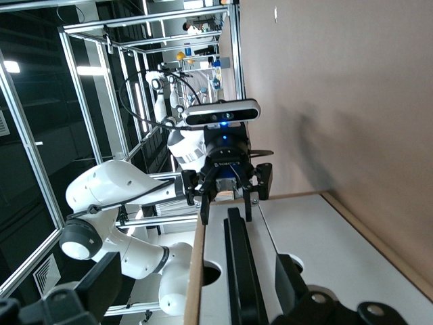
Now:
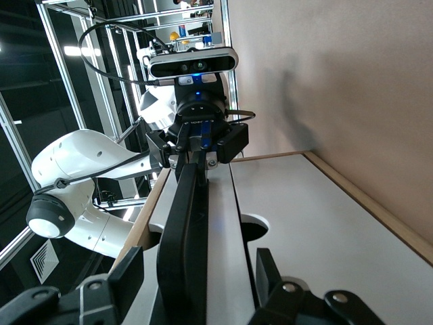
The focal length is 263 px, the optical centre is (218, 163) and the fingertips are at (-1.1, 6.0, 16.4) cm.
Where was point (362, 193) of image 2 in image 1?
[376, 237]
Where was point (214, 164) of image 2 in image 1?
[256, 202]
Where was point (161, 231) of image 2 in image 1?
[217, 268]
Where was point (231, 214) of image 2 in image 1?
[271, 253]
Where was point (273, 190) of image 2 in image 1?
[301, 231]
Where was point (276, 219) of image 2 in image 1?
[308, 259]
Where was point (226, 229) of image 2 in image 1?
[270, 267]
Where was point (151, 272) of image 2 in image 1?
[218, 308]
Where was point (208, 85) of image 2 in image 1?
[232, 129]
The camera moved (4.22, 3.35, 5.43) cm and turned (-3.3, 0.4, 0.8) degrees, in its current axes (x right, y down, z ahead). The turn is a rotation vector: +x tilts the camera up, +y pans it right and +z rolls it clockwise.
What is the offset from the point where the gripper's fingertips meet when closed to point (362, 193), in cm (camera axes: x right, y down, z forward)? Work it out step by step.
Same point in image 1: (376, 237)
Lens distortion: small
Without the rotation = (376, 237) rotated by (3.3, -0.4, -0.8) degrees = (372, 218)
Shift in y = 218 − 193 = 25 px
Pixels from centre = 218 − 163 = 55 px
Depth = (focal length × move down − pixels from centre × move ahead) ÷ shift = (263 × 3.35 − 55 × 5.43) ÷ 25 = (881.05 − 298.65) ÷ 25 = 582.4 ÷ 25 = 23.3 cm
Right of the camera = (x − centre x) × depth ÷ focal length = (362 − 218) × 23.3 ÷ 263 = 12.8 cm
Down from the camera = (y − centre y) × depth ÷ focal length = (193 − 163) × 23.3 ÷ 263 = 2.7 cm
From the fingertips = (right, down, depth) − fingertips = (12.8, 2.7, 23.3) − (-1.1, 6.0, 16.4) = (13.9, -3.3, 6.9) cm
Is that point where the fingertips would close? no
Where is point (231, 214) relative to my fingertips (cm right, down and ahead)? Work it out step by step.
Same point in image 1: (271, 253)
Lens distortion: small
Without the rotation = (271, 253) rotated by (3.3, -0.4, -0.8) degrees = (269, 236)
Shift in x = 269 − 231 = 38 px
Pixels from centre = 269 − 218 = 51 px
Depth = (focal length × move right − pixels from centre × move ahead) ÷ shift = (263 × 4.22 − 51 × 5.43) ÷ 38 = (1109.86 − 276.93) ÷ 38 = 832.93 ÷ 38 = 21.9 cm
Right of the camera = (x − centre x) × depth ÷ focal length = (231 − 218) × 21.9 ÷ 263 = 1.1 cm
Down from the camera = (y − centre y) × depth ÷ focal length = (214 − 163) × 21.9 ÷ 263 = 4.2 cm
From the fingertips = (right, down, depth) − fingertips = (1.1, 4.2, 21.9) − (-1.1, 6.0, 16.4) = (2.2, -1.8, 5.5) cm
Is that point where the fingertips would close? no
